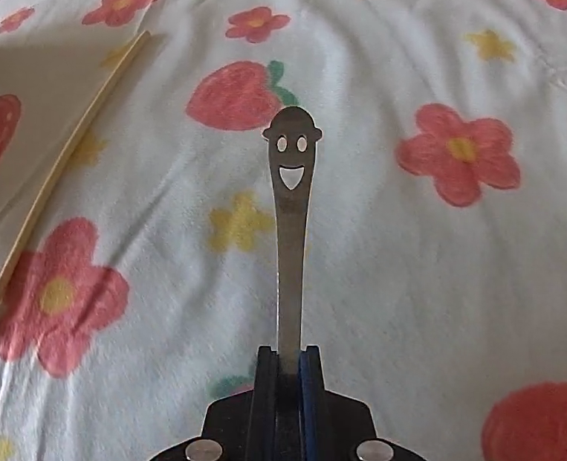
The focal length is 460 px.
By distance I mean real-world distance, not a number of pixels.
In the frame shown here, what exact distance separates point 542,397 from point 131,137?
8.02 inches

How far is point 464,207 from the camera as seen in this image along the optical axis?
0.17 meters

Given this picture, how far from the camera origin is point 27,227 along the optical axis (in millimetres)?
186

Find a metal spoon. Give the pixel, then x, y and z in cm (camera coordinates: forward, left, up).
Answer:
(290,224), at (13.9, -0.2, 0.2)

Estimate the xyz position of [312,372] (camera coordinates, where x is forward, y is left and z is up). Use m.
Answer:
(0.106, -0.007, -0.034)

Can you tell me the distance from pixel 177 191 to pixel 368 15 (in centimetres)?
14.9

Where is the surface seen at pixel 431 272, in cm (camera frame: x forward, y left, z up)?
(15.8, -5.3, -1.5)

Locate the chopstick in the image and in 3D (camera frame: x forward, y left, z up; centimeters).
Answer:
(53, 176), at (19.8, 10.9, 2.6)

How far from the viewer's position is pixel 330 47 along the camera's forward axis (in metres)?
0.22

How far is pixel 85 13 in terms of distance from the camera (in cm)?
27.8

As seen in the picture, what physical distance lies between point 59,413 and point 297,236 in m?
0.11

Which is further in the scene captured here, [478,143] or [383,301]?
[478,143]

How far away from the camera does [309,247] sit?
0.552 feet

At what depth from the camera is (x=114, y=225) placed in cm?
18.2

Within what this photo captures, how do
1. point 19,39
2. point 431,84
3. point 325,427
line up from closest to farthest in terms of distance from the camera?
point 325,427
point 431,84
point 19,39

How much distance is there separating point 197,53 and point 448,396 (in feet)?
0.67

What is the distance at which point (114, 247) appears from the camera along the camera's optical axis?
0.18 meters

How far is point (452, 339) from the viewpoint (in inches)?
5.72

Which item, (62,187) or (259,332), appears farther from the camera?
(62,187)
